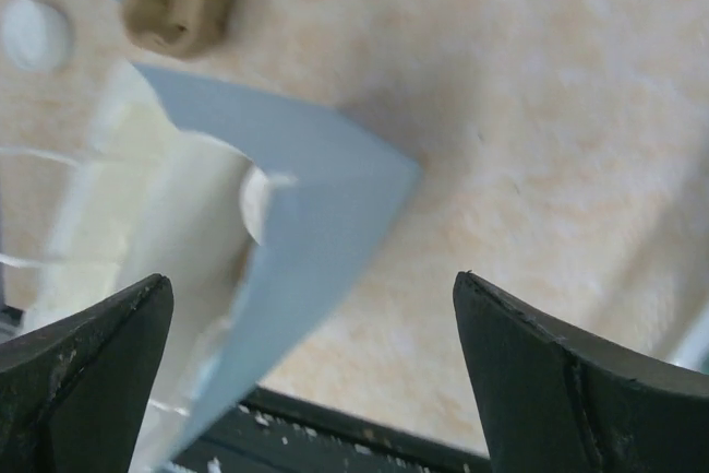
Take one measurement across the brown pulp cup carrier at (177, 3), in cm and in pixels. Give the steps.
Physical span ≈ 11.5 cm
Endpoints: (122, 3), (230, 3)
Apparent span = 230 - 122 = 108 px
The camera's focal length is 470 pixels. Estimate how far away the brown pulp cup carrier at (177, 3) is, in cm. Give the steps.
Depth = focal length * physical span / apparent span = 470 * 11.5 / 108 = 50.0 cm
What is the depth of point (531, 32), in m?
0.395
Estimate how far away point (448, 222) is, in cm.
44.4
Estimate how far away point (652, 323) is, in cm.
38.1
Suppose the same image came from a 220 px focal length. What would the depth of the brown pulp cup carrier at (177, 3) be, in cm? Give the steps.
Depth = focal length * physical span / apparent span = 220 * 11.5 / 108 = 23.4 cm
